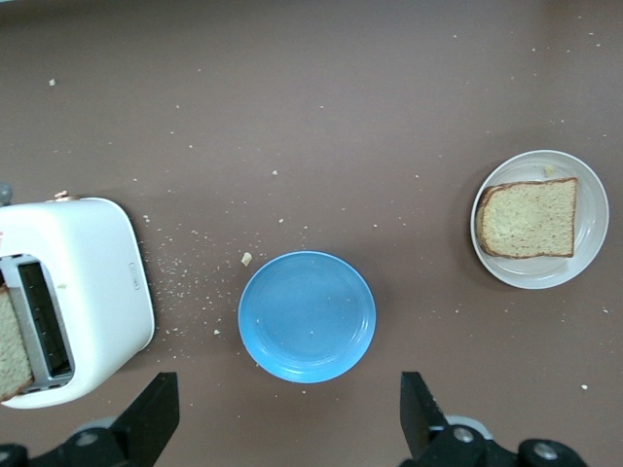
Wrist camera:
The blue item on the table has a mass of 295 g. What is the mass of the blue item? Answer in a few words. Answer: 295 g
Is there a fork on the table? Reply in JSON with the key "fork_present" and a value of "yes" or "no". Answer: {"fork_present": "no"}
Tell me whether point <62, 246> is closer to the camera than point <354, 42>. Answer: yes
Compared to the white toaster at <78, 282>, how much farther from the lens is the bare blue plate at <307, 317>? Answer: about 0.162 metres
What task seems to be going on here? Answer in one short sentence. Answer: The robot seems to be moving slices of bread between a toaster and plates.
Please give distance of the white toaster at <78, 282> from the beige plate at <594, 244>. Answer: about 0.668 metres
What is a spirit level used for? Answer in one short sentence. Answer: It is used to check whether a surface is perfectly horizontal or vertical.
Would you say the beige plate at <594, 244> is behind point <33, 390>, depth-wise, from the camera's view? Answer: yes
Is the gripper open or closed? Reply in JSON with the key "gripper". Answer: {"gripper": "open"}
